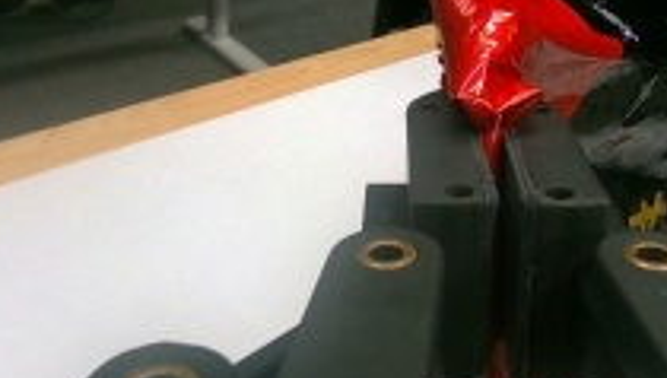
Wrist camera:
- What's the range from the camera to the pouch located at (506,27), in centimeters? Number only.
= 11
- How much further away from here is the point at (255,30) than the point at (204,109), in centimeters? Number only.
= 157
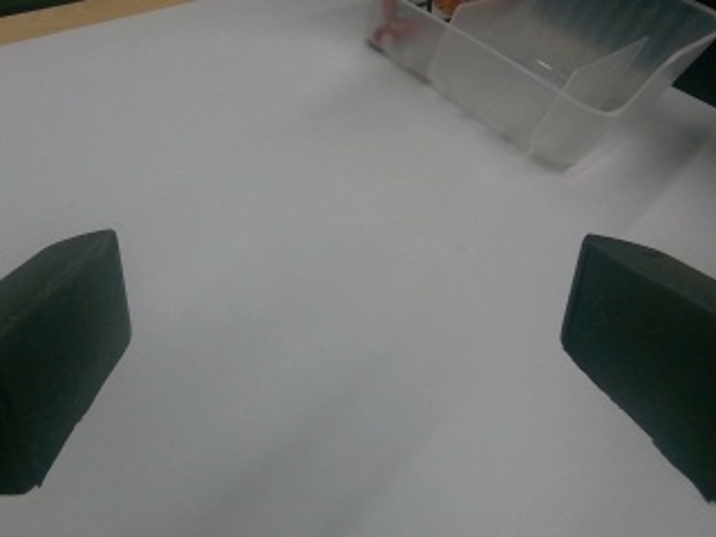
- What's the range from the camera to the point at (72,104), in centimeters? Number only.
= 30
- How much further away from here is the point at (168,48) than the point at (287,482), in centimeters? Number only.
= 17
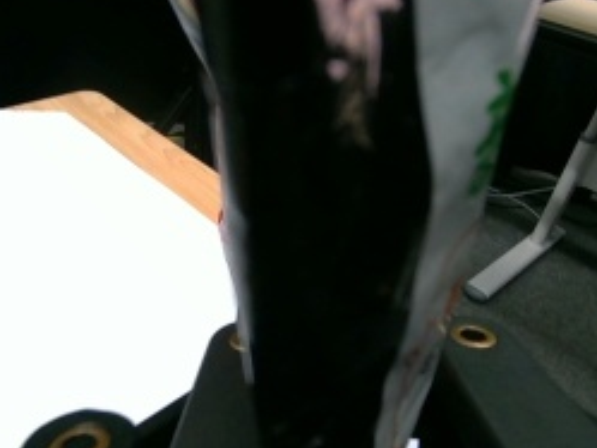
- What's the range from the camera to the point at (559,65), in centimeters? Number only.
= 161
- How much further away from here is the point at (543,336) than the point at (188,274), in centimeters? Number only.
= 92
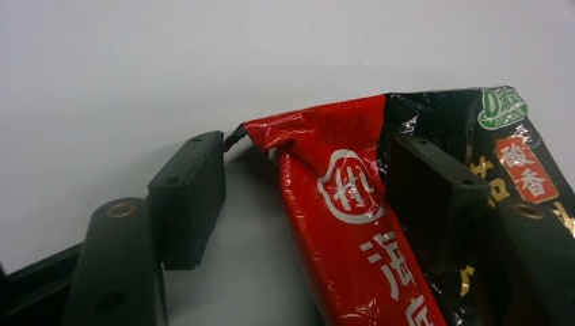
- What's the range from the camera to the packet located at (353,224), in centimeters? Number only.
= 9
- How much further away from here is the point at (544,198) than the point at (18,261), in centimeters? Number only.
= 5
